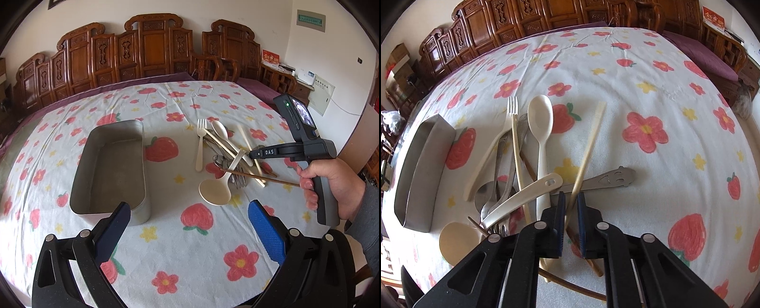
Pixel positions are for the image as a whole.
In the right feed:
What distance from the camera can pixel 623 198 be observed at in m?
0.122

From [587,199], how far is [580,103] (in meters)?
0.123

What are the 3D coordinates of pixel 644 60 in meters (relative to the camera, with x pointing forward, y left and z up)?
(0.226, -0.144, 0.187)

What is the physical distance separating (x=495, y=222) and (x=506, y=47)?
0.604 metres

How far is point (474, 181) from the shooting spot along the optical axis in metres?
0.156

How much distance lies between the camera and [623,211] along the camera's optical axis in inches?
4.61

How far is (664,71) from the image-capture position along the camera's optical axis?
0.666ft

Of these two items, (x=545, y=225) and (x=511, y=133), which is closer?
(x=545, y=225)

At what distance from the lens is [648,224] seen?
0.106m

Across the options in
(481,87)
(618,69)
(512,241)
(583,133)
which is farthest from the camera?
(481,87)

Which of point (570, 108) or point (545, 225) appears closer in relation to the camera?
point (545, 225)

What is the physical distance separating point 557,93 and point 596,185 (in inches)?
5.70

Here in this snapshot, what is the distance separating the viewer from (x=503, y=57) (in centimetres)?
35.6

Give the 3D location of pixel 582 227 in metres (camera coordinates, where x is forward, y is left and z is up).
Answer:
(0.076, -0.007, -0.041)

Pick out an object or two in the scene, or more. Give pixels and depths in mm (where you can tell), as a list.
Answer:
- pale bamboo chopstick (588, 147): 149 mm
- smiley-faced handle (608, 178): 132 mm
- purple cushioned bench (702, 55)
- cream spoon (540, 117): 172 mm

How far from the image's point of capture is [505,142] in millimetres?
178

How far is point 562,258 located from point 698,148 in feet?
0.619

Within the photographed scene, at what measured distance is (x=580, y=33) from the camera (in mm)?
352
